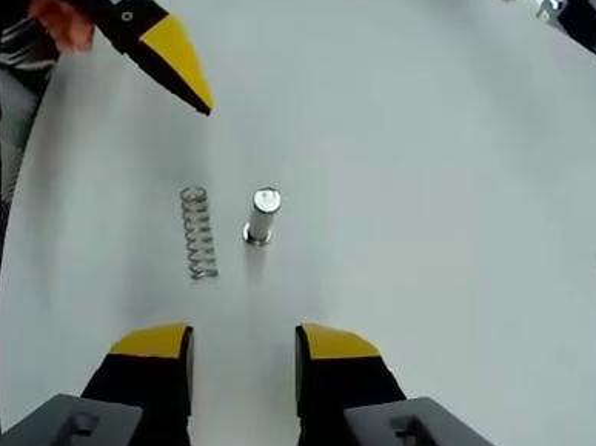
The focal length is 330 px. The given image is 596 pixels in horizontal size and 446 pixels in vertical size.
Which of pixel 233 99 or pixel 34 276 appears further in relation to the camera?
pixel 233 99

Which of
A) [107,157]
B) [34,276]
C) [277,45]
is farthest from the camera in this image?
[277,45]

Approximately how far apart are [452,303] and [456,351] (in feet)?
0.111

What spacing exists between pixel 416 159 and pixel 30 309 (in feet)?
0.934

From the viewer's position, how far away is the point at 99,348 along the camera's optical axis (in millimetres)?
150

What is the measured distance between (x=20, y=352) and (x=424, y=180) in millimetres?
297

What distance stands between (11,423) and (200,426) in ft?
0.421

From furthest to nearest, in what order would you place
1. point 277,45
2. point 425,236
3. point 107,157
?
point 277,45 > point 425,236 > point 107,157

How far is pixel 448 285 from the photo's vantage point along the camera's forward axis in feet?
0.678

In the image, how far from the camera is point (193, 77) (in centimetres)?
12.6

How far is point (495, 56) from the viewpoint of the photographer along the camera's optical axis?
0.319 metres

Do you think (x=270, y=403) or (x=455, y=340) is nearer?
(x=270, y=403)

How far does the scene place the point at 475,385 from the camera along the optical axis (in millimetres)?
188

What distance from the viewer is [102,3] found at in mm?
105

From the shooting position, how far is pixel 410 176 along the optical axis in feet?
0.744

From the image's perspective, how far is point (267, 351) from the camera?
171 mm

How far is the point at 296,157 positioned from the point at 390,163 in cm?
6.9

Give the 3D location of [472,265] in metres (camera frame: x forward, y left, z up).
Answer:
(0.215, -0.129, -0.033)

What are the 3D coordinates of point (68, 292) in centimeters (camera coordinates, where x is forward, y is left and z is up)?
(15.5, 13.2, -4.6)

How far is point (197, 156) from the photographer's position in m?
0.198

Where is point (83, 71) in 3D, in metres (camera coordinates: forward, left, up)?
(0.202, 0.170, 0.123)

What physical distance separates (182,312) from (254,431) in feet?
0.264

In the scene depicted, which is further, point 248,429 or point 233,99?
point 233,99
